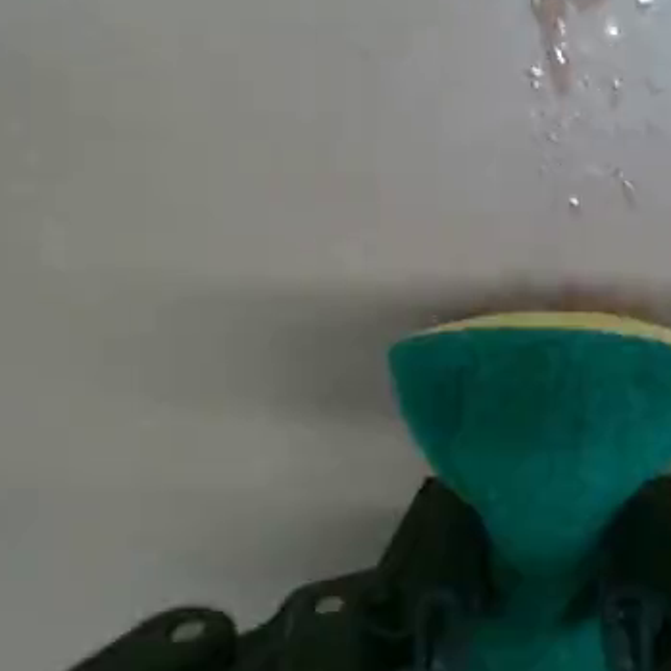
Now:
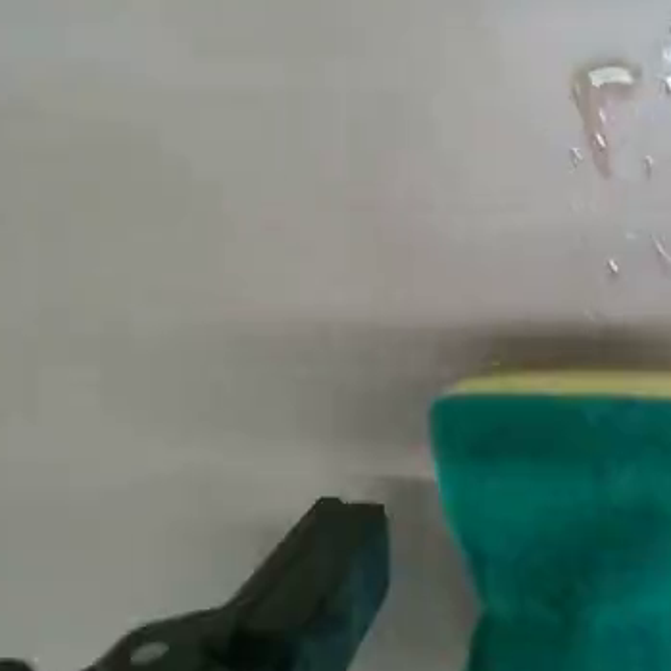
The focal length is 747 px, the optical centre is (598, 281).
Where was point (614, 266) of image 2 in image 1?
[575, 202]
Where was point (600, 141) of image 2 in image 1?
[560, 57]
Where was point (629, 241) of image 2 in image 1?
[593, 174]
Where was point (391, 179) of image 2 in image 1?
[328, 100]
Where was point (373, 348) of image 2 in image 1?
[308, 289]
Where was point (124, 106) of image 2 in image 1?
[21, 9]
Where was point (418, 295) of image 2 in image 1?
[358, 230]
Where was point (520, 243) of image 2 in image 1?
[471, 174]
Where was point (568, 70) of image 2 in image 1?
out of view
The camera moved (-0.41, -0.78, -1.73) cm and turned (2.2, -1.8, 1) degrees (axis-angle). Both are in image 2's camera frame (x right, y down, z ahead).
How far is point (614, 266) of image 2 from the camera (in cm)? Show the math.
Same point in image 1: (575, 202)
Lens distortion: small
With the camera's turn undone = (575, 202) rotated by (-2.2, 1.8, -1) degrees = (597, 231)
Disparity in y = 231 − 266 = -35 px
Pixels from centre = 231 − 281 = -50 px
Depth = (focal length × move down − pixels from centre × move ahead) / disparity = (747 × (-0.78) − (-50) × (-1.73)) / (-35) = (-582.66 − 86.5) / (-35) = -669.16 / (-35) = 19.1 cm
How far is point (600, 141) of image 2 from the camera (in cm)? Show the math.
Same point in image 1: (560, 57)
Lens distortion: small
With the camera's turn undone = (560, 57) rotated by (-2.2, 1.8, -1) degrees = (580, 89)
Disparity in y = 89 − 141 = -52 px
Pixels from centre = 89 − 281 = -192 px
Depth = (focal length × move down − pixels from centre × move ahead) / disparity = (747 × (-0.78) − (-192) × (-1.73)) / (-52) = (-582.66 − 332.16) / (-52) = -914.82 / (-52) = 17.6 cm
